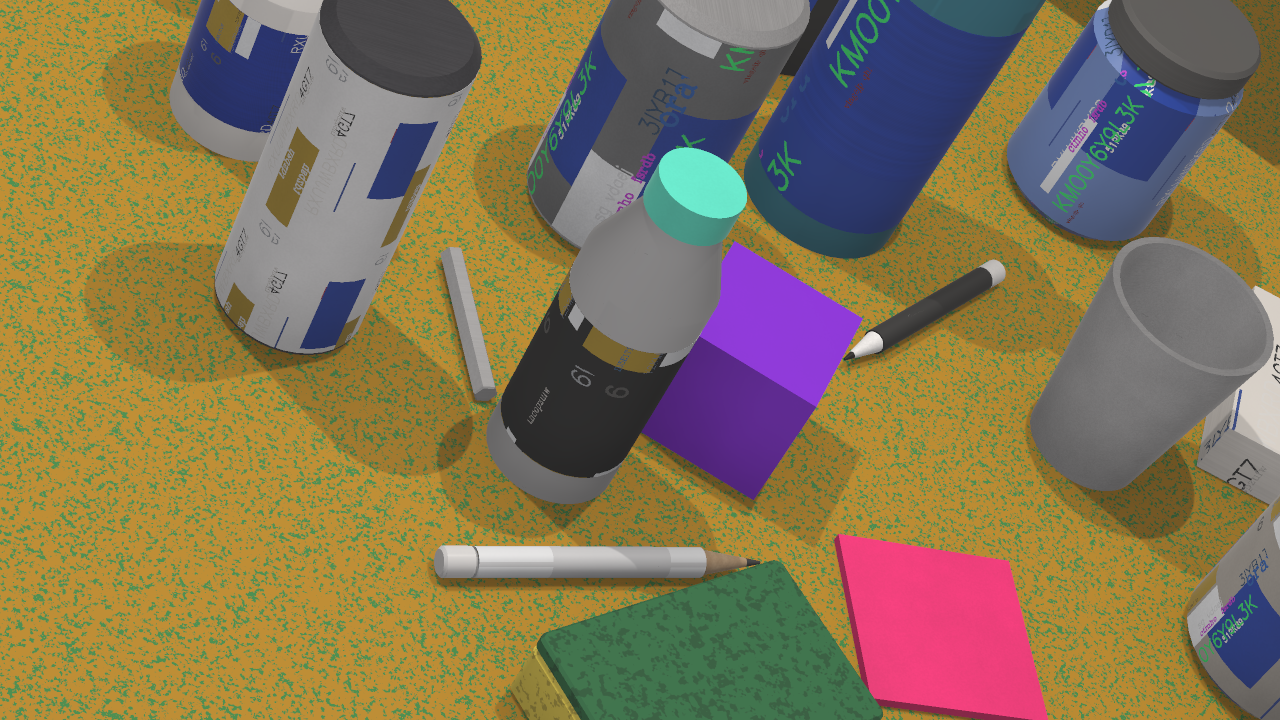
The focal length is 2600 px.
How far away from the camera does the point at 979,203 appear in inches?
42.97

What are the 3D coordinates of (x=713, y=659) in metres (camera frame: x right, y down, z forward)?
(0.023, 0.096, 0.831)

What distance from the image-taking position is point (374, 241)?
33.47 inches

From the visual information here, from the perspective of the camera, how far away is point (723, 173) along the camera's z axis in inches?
32.30

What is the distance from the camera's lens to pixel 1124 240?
111.3 centimetres

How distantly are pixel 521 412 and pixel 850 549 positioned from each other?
0.443ft

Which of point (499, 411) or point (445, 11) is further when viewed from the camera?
point (499, 411)

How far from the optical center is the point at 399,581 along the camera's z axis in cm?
84.3

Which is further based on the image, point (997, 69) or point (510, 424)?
point (997, 69)

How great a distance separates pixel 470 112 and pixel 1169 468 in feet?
1.010

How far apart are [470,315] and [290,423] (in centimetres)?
8.6

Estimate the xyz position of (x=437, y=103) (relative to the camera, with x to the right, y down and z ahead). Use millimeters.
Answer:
(-63, -79, 806)

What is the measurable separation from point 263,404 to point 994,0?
29.9cm

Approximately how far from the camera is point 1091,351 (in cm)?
96.5

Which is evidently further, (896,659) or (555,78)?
(555,78)

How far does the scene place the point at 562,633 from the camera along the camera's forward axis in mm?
815

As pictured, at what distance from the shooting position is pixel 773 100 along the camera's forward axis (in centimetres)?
108.3
